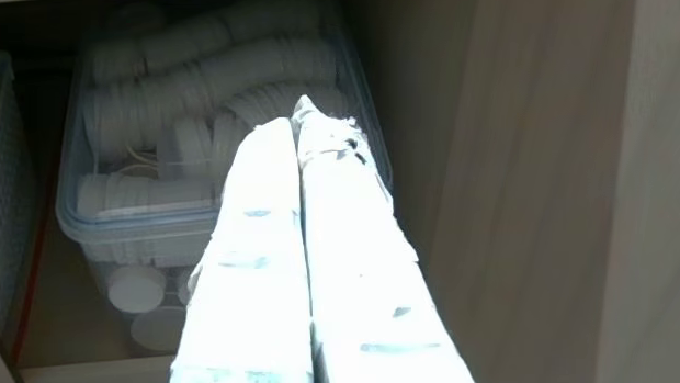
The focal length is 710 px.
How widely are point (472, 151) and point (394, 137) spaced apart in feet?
0.628

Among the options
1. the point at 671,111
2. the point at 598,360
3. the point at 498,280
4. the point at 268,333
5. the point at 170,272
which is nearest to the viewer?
the point at 268,333

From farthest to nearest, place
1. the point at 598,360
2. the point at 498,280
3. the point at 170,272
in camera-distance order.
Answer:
the point at 170,272, the point at 498,280, the point at 598,360

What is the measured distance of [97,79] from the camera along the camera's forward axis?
736 millimetres

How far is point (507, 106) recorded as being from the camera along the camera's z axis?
43.9 centimetres

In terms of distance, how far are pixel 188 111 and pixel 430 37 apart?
0.280 metres

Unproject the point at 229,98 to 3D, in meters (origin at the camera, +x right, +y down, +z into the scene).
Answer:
(-0.117, -0.097, 0.722)

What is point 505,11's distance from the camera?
421 mm

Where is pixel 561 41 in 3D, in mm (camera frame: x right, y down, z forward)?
(110, -76, 372)

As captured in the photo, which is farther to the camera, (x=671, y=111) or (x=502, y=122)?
(x=502, y=122)

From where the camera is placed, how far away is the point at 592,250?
37.9 centimetres

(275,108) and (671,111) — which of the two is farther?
(275,108)

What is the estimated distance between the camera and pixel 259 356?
0.078 meters

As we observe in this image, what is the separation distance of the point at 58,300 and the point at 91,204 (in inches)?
9.37

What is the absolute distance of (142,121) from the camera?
729mm

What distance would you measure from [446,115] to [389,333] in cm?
47.5

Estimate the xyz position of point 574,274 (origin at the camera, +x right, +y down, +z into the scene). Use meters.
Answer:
(0.124, 0.045, 0.400)

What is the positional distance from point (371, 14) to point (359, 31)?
0.047 m

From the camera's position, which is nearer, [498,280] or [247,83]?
[498,280]

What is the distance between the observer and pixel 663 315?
0.331 meters

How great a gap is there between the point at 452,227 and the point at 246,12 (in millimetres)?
405

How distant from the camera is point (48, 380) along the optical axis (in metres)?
0.695

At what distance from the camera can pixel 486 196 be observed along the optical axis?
0.495 metres
